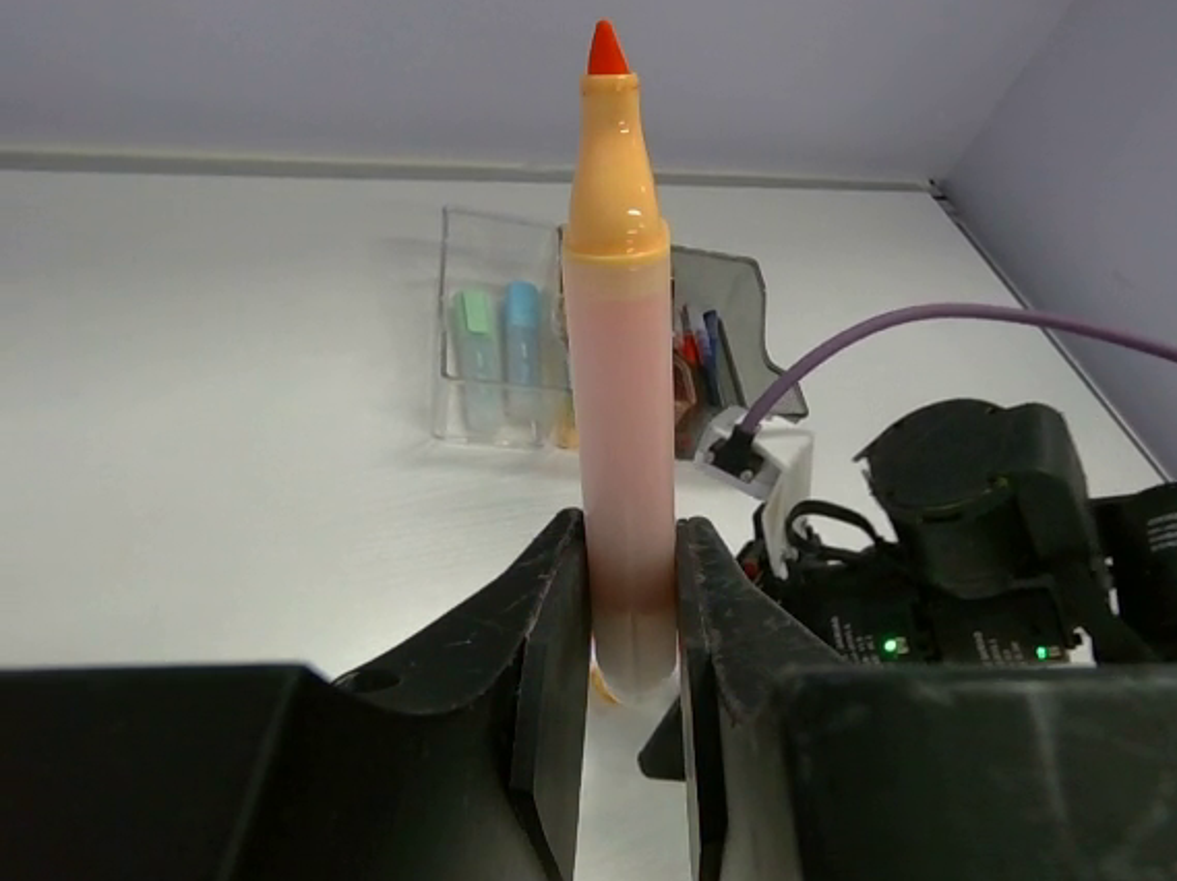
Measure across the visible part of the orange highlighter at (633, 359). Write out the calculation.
Actual size ≈ 1.3 cm
Edge pixels: (572, 361), (671, 358)
Apparent size = sqrt((671 - 572)^2 + (361 - 358)^2) = 99 px
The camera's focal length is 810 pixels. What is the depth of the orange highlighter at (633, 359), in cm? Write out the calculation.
Distance from the camera = focal length * actual size / apparent size = 810 * 1.3 / 99 = 10.6 cm
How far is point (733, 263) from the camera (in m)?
0.63
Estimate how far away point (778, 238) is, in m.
0.78
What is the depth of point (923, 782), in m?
0.03
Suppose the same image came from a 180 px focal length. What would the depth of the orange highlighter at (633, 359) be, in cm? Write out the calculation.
Distance from the camera = focal length * actual size / apparent size = 180 * 1.3 / 99 = 2.4 cm
